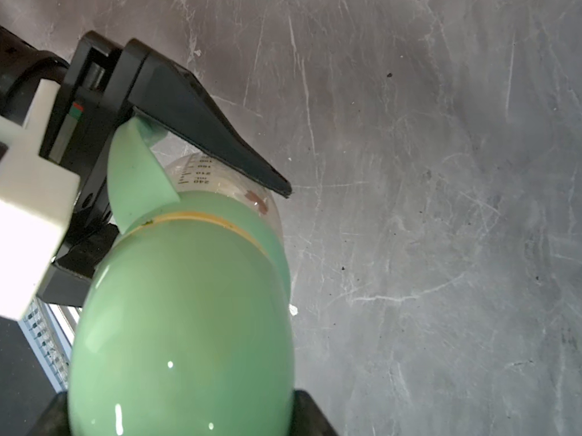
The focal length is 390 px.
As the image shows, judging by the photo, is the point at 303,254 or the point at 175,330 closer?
the point at 175,330

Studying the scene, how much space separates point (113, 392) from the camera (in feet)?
0.238

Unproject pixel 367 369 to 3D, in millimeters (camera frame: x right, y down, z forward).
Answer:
(59, 120, 367)

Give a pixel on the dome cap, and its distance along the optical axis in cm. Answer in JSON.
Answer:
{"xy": [182, 334], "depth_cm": 7.6}

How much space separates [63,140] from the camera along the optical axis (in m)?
0.137

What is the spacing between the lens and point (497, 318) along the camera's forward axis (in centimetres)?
36.3

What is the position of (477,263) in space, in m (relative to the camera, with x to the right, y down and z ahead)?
(0.140, 0.032, 0.364)

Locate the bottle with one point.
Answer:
(205, 171)

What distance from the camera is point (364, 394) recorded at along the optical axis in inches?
14.49

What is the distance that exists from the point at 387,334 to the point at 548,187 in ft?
0.527

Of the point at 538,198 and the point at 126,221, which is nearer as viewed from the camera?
the point at 126,221

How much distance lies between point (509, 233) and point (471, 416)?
13.9 cm

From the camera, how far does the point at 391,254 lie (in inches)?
14.39

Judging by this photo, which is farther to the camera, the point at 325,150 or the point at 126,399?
the point at 325,150

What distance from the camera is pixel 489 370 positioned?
364 millimetres

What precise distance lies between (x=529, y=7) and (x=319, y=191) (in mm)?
209

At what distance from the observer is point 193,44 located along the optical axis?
0.371 meters

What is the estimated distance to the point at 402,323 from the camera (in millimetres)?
366

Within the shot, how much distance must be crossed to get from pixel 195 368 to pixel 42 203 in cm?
5.0
